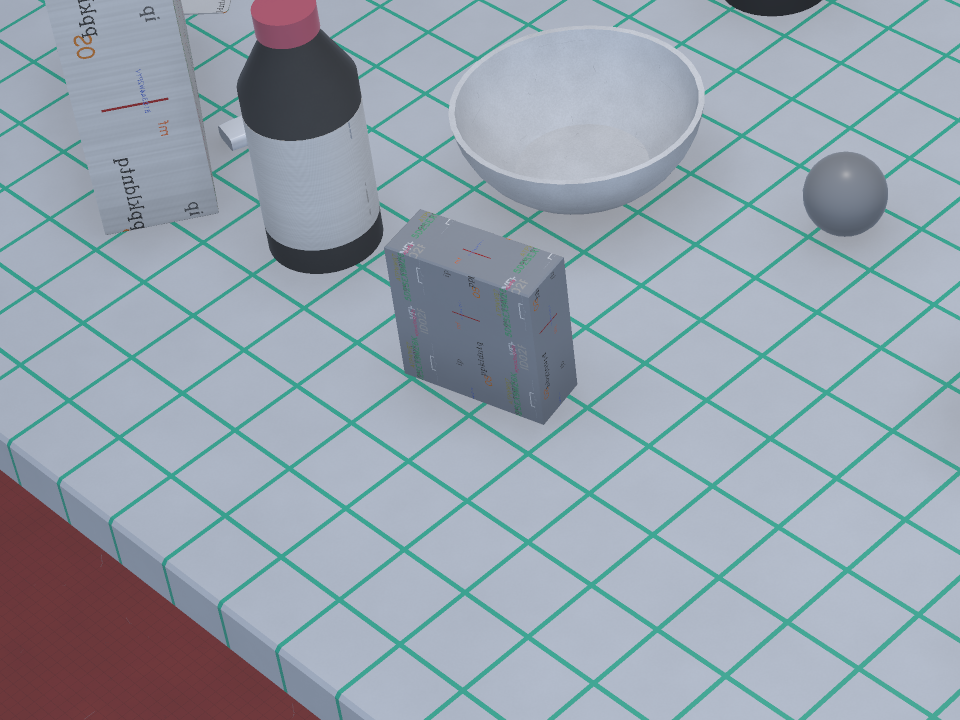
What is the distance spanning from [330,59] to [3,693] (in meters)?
0.868

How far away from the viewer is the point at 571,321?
4.074 feet

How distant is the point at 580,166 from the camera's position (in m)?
1.317

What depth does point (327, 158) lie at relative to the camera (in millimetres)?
1239

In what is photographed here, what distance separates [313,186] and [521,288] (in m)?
0.149

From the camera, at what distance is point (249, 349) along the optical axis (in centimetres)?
125.0

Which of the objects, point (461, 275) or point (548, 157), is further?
point (548, 157)

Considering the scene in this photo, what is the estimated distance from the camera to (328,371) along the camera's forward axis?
4.047ft

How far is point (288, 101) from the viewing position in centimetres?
121.8

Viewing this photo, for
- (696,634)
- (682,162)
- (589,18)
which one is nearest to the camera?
(696,634)

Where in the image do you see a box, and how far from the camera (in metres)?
(482, 315), 1.166 metres

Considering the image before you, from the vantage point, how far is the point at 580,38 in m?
1.334

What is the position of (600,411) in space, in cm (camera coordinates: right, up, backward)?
(5.4, -2.3, -119.6)

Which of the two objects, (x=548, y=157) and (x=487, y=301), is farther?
(x=548, y=157)

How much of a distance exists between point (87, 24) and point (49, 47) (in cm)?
21.2

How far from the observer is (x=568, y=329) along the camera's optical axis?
118.4 cm

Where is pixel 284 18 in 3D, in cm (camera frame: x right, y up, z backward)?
(-8.8, 15.4, -120.5)

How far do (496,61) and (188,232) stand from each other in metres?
0.174

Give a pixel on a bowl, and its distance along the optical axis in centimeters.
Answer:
(577, 117), 134.1 centimeters
